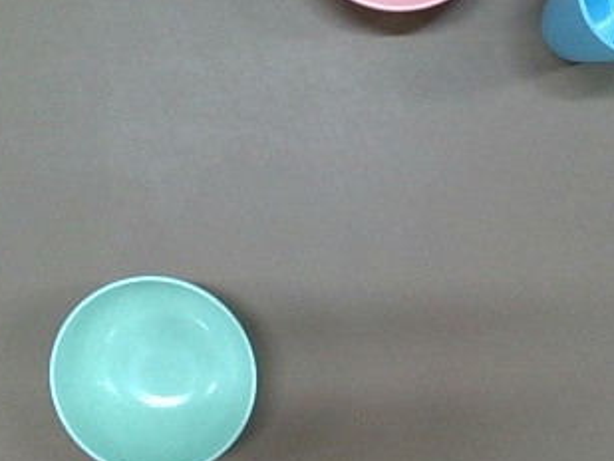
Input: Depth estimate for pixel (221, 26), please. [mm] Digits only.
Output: 532
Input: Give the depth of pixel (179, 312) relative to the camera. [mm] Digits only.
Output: 534
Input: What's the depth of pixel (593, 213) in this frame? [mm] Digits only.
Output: 544
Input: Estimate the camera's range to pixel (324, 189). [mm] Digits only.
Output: 541
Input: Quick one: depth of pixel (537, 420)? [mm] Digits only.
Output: 553
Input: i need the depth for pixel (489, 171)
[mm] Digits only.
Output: 542
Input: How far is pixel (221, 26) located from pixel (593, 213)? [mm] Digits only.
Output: 288
